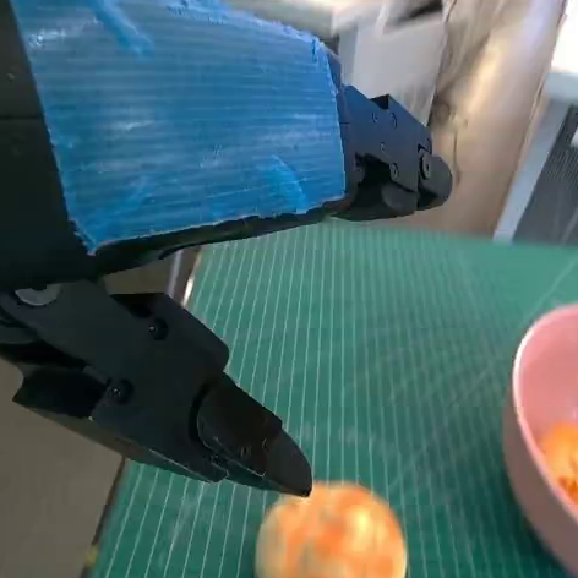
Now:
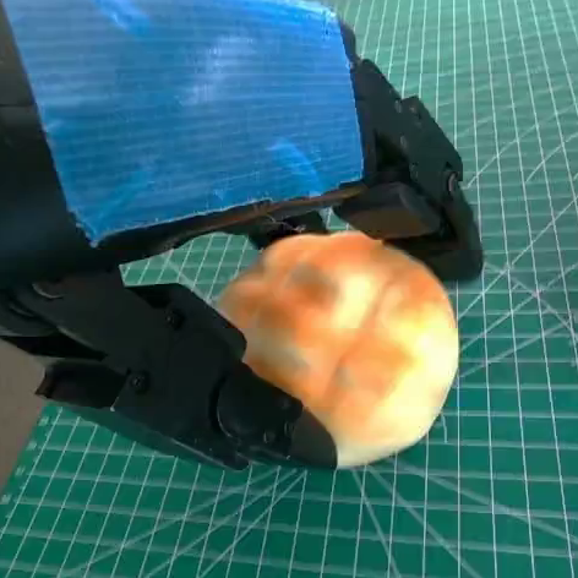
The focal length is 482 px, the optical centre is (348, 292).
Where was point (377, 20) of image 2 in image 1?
[318, 241]
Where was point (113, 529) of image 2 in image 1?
out of view
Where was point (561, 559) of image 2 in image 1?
out of view
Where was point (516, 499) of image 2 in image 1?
out of view
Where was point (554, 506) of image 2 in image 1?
out of view
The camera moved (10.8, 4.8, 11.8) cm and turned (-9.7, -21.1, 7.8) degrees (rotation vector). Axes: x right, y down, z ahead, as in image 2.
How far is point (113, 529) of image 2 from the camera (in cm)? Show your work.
Same point in image 1: out of view, so can't triangulate
Depth by eye: about 15.6 cm
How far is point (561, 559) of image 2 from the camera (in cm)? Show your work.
Same point in image 1: out of view, so can't triangulate
Depth by eye: about 12.4 cm
